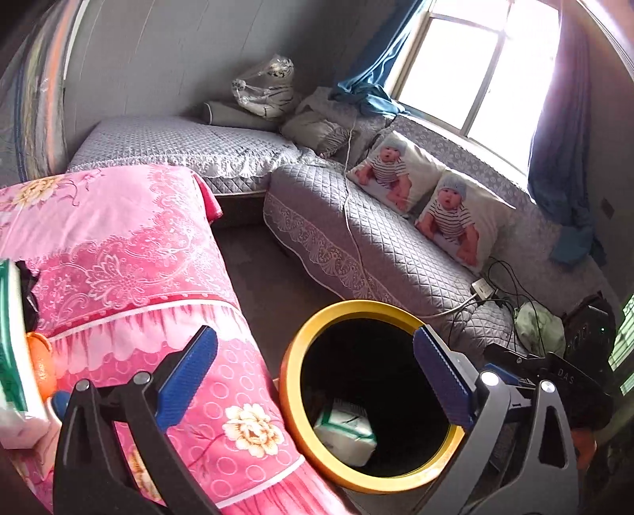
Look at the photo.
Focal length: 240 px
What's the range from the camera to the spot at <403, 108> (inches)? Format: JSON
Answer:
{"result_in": 61.0}
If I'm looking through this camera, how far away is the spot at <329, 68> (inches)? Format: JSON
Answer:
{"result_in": 70.1}
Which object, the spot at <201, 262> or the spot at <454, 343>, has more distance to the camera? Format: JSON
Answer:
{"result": "spot at <454, 343>"}
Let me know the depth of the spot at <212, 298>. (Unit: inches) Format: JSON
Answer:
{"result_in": 9.8}
